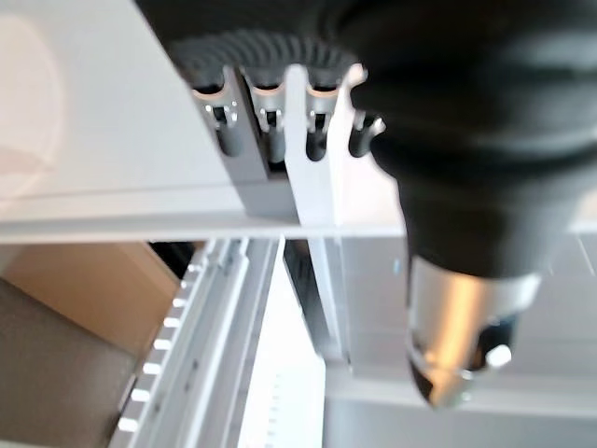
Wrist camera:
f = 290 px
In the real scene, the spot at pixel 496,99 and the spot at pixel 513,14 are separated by 1.1cm, point to point.
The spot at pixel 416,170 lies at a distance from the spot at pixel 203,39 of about 6.0cm.
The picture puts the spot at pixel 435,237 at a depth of 7.2cm.
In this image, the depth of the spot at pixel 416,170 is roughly 6.3cm.
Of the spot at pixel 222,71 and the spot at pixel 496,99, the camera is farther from the spot at pixel 222,71.
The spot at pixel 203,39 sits 7.2cm from the camera.
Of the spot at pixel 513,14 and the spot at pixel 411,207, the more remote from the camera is the spot at pixel 411,207.
